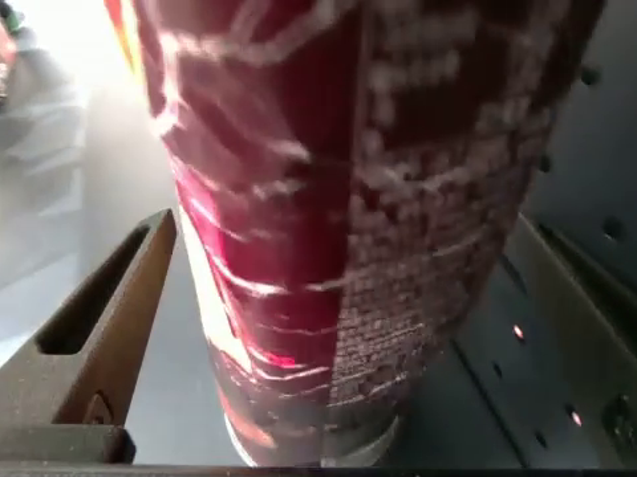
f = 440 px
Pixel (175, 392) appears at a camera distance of 19.1 cm.
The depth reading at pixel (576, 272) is 9.7 cm.
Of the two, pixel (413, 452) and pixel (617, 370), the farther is pixel (413, 452).
